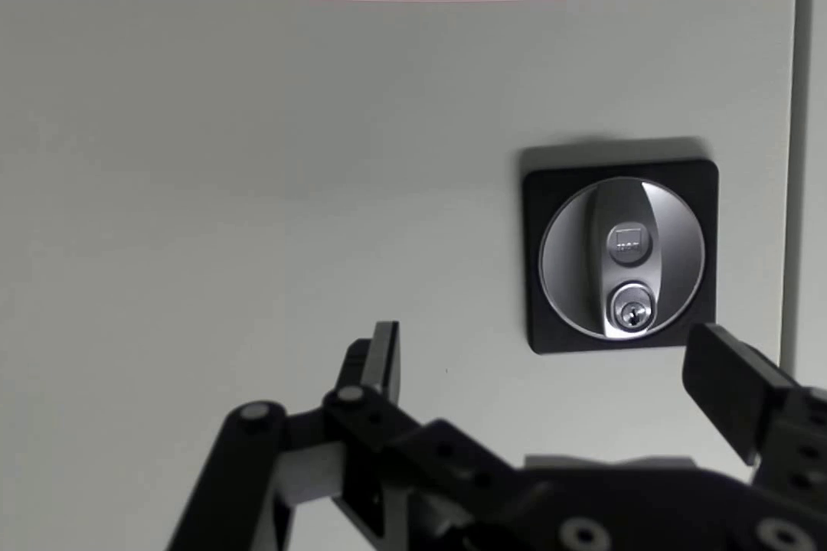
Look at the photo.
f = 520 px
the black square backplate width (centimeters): 8.7
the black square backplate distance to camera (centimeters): 23.3
